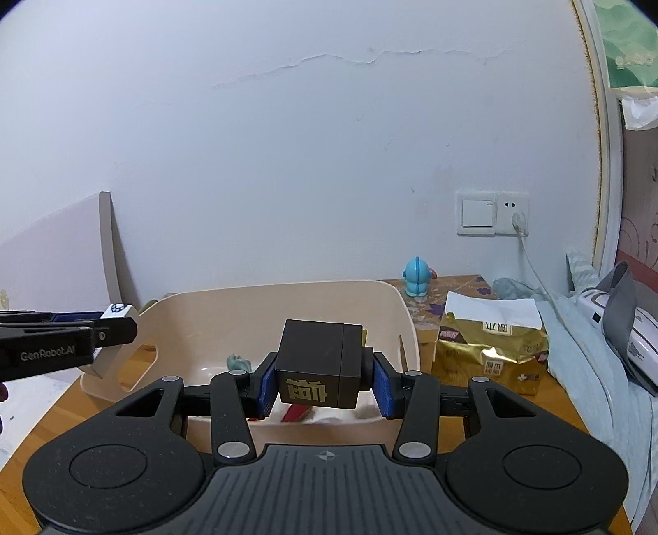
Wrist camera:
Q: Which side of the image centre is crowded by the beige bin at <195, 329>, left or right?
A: Left.
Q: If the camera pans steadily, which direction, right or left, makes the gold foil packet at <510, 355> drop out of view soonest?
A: Left.
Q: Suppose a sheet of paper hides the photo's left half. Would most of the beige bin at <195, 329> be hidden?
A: Yes.
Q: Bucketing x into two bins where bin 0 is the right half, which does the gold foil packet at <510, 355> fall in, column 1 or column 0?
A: Column 0.
